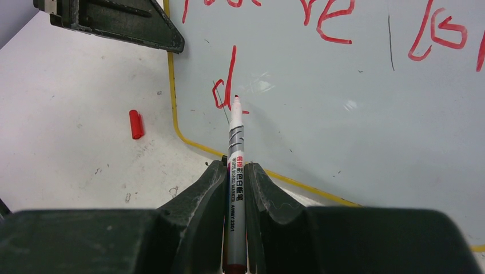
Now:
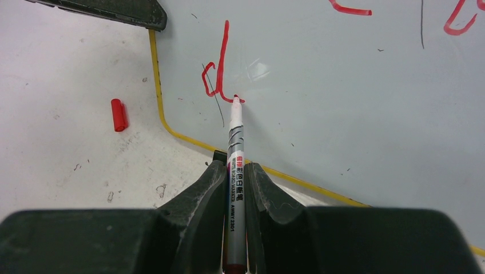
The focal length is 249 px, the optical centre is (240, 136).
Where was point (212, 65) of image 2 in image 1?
[221, 82]
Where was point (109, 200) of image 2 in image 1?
[126, 201]
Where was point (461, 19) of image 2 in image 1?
[420, 48]
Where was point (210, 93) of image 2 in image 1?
[219, 105]
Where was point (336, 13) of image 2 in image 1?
[324, 41]
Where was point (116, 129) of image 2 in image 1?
[133, 137]
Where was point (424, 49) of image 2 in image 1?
[395, 71]
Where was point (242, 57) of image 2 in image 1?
[247, 76]
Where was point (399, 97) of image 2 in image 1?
[378, 109]
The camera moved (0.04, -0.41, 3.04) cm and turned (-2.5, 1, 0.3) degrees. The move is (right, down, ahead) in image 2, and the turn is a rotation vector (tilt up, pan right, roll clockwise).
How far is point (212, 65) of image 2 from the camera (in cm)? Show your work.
Same point in image 1: (221, 82)
Lens distortion: small
Corrected for the turn = (221, 82) rotated by (2.5, -1, -0.3) degrees = (216, 71)
Parallax in y = 71 - 65 = 6 px, too small to triangulate
Estimated depth ~ 19.1 cm
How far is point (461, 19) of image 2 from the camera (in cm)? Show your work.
Same point in image 1: (420, 48)
Lens distortion: small
Corrected for the turn = (420, 48) rotated by (2.5, -1, -0.3) degrees = (416, 36)
Parallax in x = 416 - 461 = -45 px
Pixels from centre = 416 - 240 = 176 px
Depth = (focal length * move right - pixels from centre * move ahead) / parallax = (249 * 0.04 - 176 * 3.04) / (-45) = (9.96 - 535.04) / (-45) = -525.08 / (-45) = 11.7 cm
